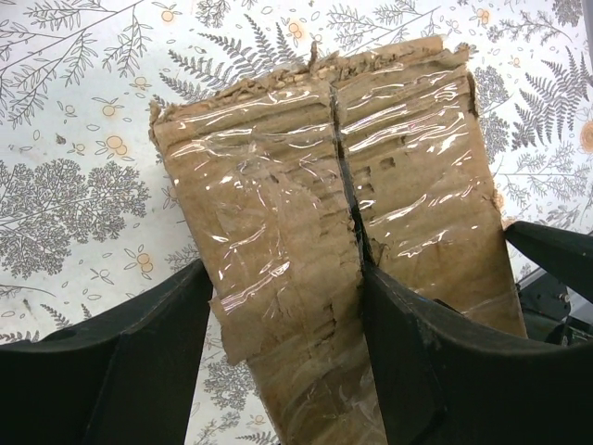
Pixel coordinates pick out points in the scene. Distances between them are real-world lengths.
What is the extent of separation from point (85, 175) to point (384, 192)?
0.808ft

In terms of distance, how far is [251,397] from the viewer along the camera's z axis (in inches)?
13.80

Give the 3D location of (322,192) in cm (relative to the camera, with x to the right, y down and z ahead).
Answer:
(1.1, -1.1, 11.9)

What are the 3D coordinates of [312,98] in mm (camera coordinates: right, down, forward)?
(7, -39, 111)

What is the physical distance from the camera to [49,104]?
265 mm

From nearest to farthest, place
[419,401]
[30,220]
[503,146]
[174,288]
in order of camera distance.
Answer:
[419,401]
[174,288]
[30,220]
[503,146]

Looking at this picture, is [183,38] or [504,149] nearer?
[183,38]

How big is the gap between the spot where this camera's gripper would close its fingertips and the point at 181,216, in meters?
0.184

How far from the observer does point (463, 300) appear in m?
0.143

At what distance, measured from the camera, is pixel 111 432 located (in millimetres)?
66

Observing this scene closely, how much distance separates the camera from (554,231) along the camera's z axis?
0.406 ft

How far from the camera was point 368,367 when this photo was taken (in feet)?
0.434

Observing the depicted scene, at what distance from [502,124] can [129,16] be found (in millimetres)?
395

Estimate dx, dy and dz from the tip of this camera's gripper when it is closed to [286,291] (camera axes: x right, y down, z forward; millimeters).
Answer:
(1, 3, -32)

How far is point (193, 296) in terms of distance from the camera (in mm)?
112

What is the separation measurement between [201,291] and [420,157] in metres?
0.088

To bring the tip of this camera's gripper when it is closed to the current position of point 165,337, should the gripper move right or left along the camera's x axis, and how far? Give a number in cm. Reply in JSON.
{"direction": "left", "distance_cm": 2.9}

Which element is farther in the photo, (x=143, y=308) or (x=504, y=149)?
(x=504, y=149)

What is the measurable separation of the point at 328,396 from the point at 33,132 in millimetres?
275

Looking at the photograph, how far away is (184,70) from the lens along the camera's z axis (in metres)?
0.294

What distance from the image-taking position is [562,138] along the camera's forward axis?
0.448 m

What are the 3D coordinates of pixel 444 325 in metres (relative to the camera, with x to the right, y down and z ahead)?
(0.035, 0.023, 0.082)

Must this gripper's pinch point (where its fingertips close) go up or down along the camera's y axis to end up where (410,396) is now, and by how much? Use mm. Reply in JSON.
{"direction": "down", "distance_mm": 19}

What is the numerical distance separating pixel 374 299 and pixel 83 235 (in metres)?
0.255

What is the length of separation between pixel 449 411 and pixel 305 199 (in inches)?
2.82

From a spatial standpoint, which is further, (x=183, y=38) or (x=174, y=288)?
(x=183, y=38)

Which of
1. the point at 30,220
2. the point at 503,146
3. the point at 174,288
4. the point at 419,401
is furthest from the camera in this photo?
the point at 503,146
